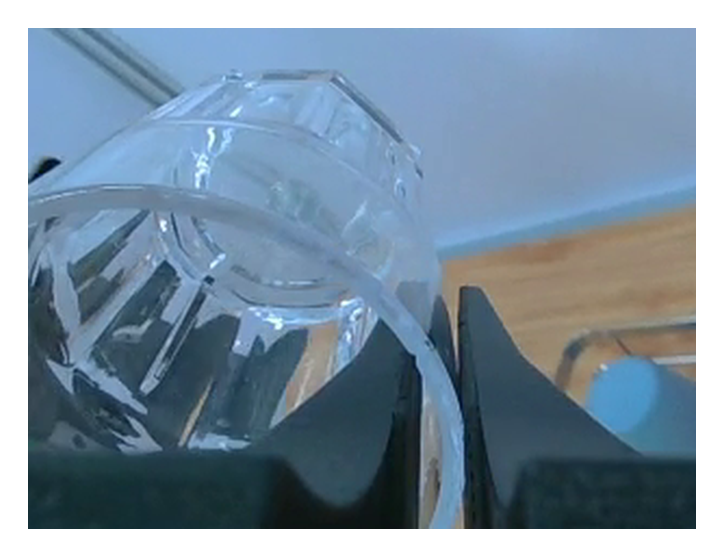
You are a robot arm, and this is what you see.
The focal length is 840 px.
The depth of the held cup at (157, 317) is 18.8cm.
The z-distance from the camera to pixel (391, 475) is 7.9cm.
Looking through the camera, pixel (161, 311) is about 18.8cm away.
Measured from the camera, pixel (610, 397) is 49.5cm away.
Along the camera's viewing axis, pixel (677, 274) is 69.1cm out.
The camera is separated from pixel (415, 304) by 12.8cm.
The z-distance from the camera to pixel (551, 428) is 8.8cm.
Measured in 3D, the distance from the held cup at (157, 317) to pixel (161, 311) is 0.2cm.
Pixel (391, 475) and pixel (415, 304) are 5.1cm apart.
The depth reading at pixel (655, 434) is 47.0cm.
